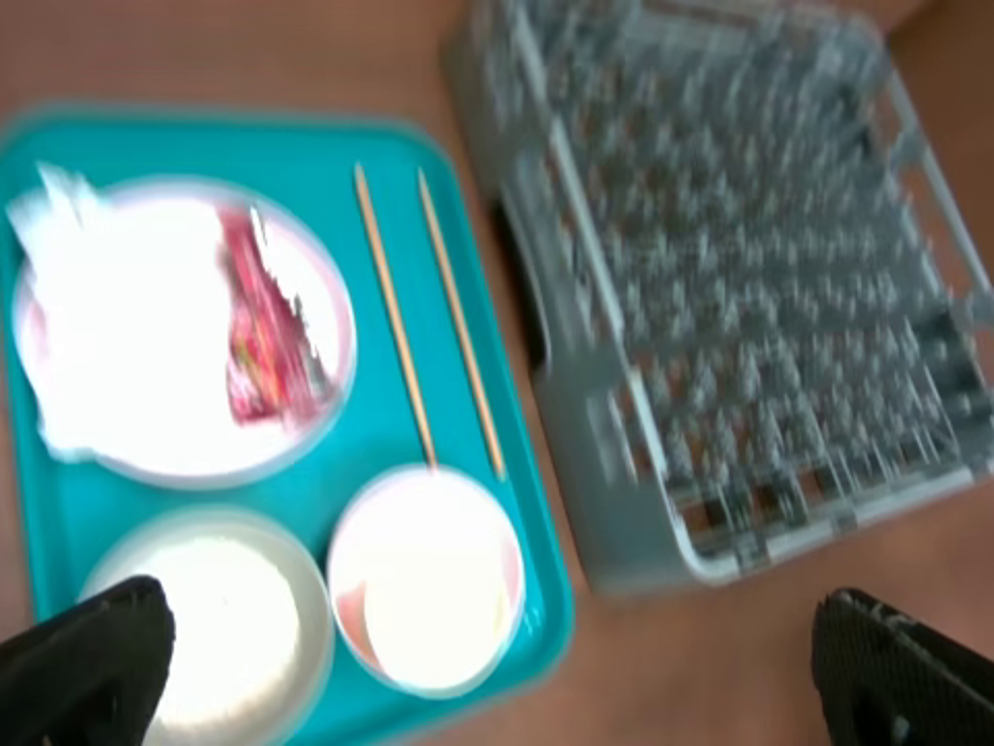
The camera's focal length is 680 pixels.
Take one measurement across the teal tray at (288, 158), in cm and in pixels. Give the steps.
True size: about 30.4 cm
Opposite edges: (16, 450), (515, 388)
Size in pixels = sqrt((515 - 16)^2 + (450 - 388)^2) = 503 px
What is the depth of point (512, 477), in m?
0.48
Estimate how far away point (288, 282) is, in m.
0.42
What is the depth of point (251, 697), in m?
0.36
